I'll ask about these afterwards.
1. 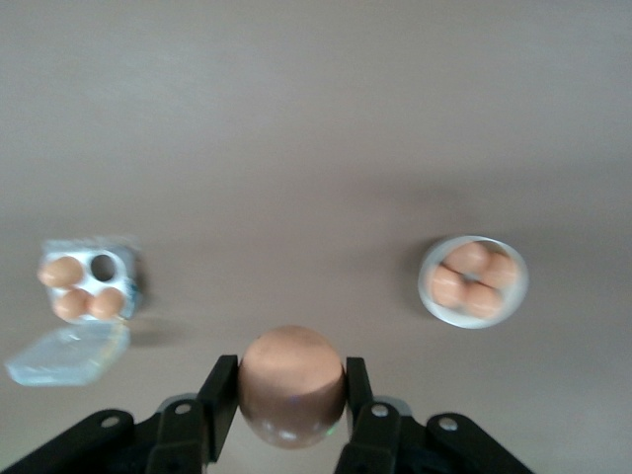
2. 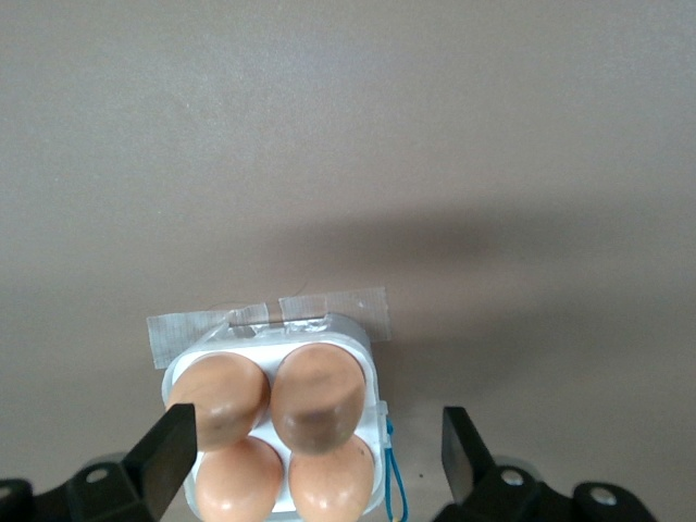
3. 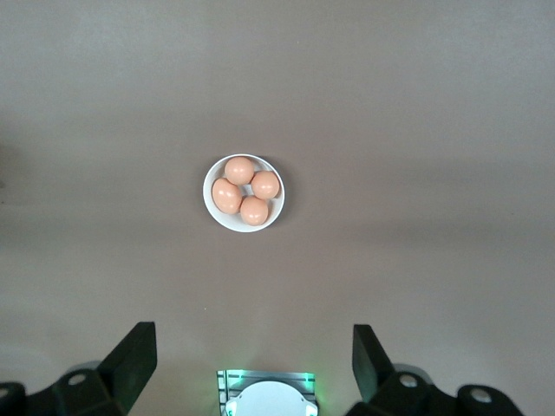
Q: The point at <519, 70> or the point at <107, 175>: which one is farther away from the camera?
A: point at <107, 175>
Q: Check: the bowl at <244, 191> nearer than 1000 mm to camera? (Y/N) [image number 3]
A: Y
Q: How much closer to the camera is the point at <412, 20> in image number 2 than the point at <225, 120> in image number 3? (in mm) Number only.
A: 303
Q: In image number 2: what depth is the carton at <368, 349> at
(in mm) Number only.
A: 220
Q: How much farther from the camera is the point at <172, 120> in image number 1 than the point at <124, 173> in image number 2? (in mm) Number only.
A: 247
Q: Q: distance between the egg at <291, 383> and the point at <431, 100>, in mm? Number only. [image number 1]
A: 397
